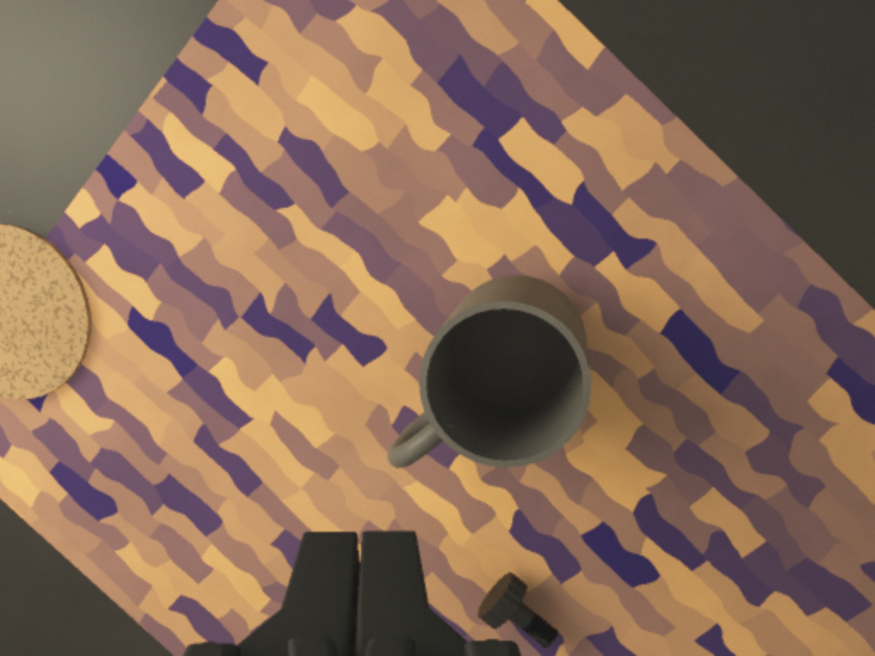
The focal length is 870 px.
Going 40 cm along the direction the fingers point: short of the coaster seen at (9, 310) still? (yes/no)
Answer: No.
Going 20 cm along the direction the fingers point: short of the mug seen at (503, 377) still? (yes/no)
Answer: Yes.
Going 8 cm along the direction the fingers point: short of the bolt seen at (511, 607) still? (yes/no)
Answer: Yes.
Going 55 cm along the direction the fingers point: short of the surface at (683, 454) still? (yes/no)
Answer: No.
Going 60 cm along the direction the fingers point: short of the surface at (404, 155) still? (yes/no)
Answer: No.
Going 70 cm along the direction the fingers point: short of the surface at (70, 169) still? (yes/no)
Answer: No.
